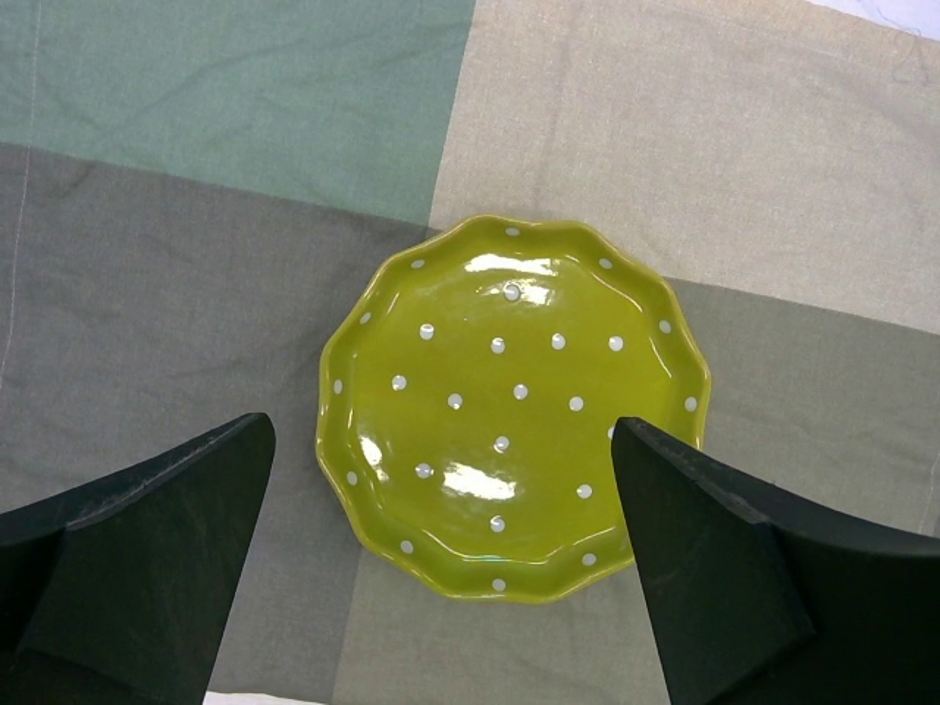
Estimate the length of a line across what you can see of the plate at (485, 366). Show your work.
Real size ≈ 18.7 cm
Opposite edges: (405, 569), (608, 246)
Apparent size = sqrt((608 - 405)^2 + (569 - 246)^2) = 381 px
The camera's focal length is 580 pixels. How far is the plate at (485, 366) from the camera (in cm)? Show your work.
Depth = focal length * real size / apparent size = 580 * 18.7 / 381 = 28.5 cm
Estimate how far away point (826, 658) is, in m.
0.064
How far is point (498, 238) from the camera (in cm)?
27.8
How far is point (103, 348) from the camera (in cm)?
27.9
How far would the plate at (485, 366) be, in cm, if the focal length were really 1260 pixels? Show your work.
Depth = focal length * real size / apparent size = 1260 * 18.7 / 381 = 61.8 cm
